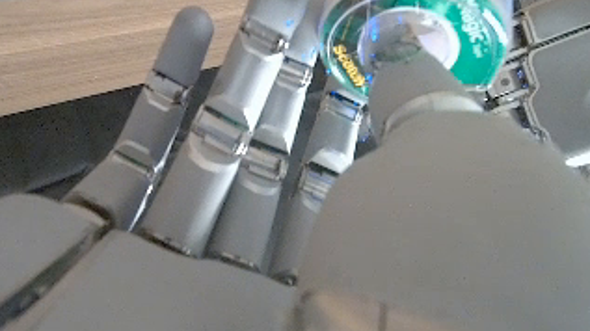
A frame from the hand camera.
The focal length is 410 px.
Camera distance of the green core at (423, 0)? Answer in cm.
Depth: 11.0 centimetres.
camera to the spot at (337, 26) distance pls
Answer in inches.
The camera is 4.7 inches from the spot at (337, 26).
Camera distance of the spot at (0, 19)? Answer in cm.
I'd say 27.4 centimetres.
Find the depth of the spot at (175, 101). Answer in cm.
About 12.3 centimetres.
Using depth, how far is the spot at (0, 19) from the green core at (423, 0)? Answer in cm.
Around 29.6 centimetres.
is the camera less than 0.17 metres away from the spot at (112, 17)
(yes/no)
no
